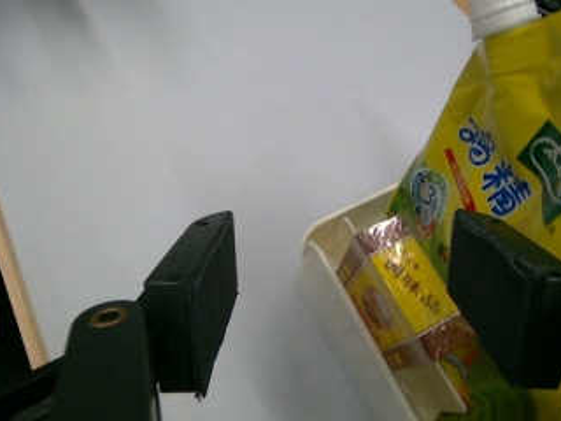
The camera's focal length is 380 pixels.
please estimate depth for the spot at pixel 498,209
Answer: roughly 15.0 cm
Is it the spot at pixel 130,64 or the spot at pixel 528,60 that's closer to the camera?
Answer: the spot at pixel 528,60
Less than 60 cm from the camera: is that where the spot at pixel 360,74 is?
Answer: yes
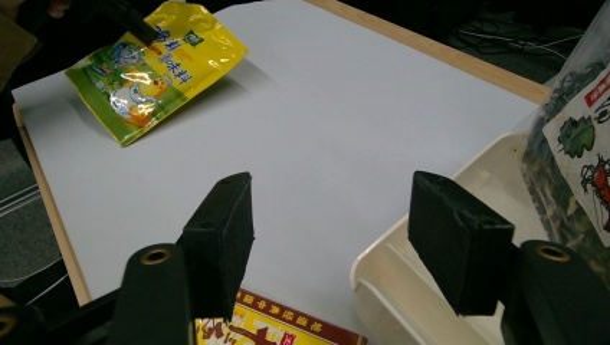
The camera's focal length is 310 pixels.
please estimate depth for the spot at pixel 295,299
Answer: roughly 25.4 cm
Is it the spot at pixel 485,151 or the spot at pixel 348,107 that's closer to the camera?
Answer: the spot at pixel 485,151
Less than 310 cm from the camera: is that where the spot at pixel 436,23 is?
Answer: yes
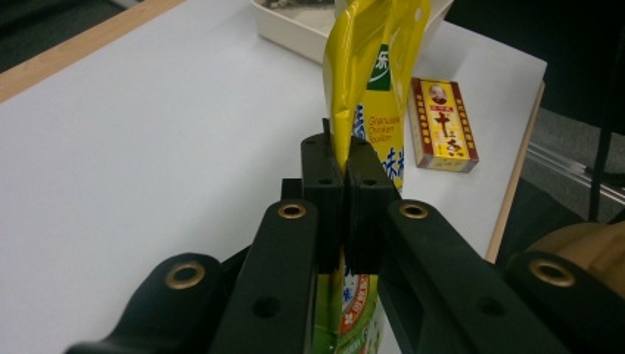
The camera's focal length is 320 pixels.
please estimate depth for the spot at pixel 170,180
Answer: roughly 31.0 cm
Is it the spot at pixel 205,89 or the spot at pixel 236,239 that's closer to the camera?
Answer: the spot at pixel 236,239
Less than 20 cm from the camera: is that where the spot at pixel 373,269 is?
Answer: yes
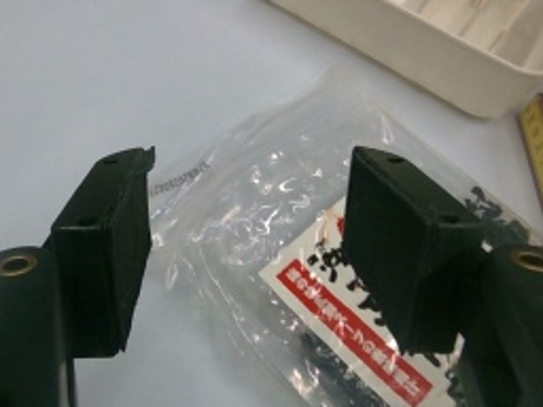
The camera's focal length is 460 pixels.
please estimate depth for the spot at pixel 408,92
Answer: roughly 33.1 cm
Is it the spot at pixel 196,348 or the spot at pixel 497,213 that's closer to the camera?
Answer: the spot at pixel 196,348
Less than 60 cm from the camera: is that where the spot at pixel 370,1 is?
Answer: yes
